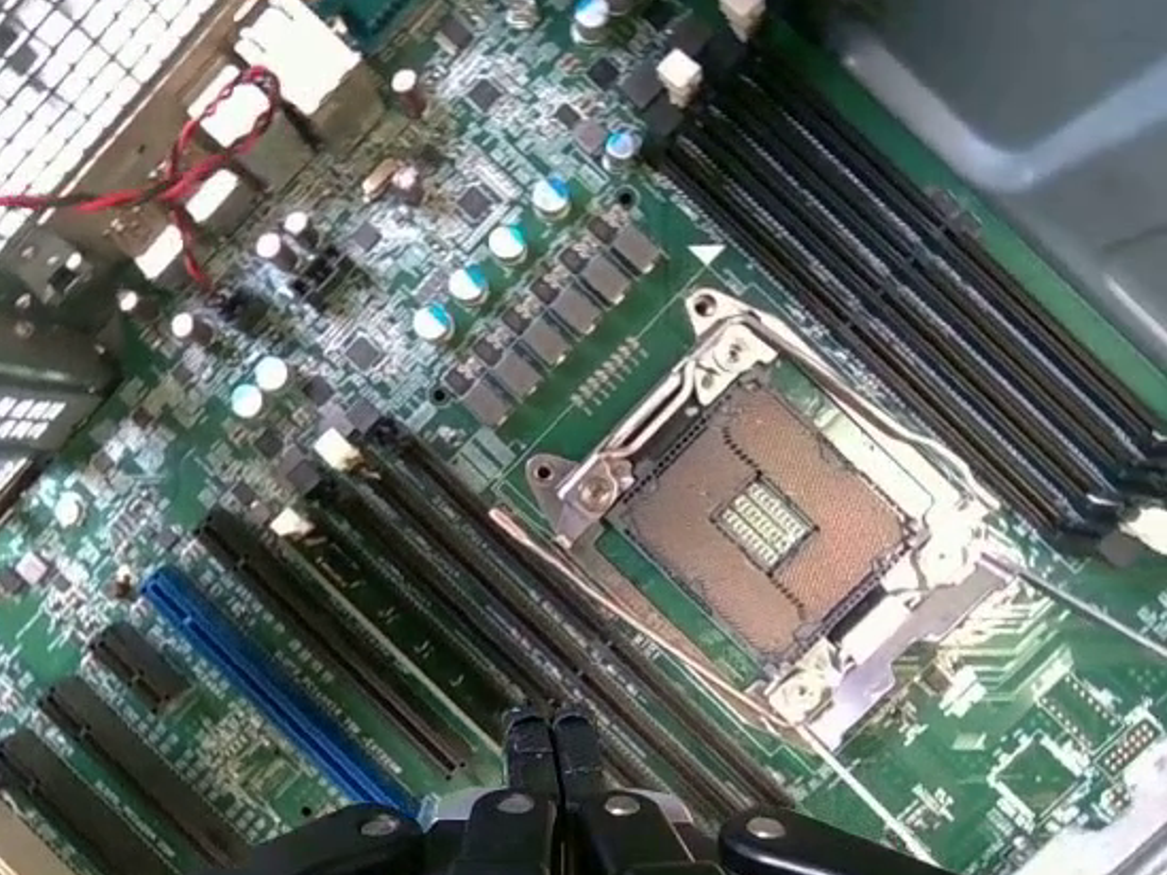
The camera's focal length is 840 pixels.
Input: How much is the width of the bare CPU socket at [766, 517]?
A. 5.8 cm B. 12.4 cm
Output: A
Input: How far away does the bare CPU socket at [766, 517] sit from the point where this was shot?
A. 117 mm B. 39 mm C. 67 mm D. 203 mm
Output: D
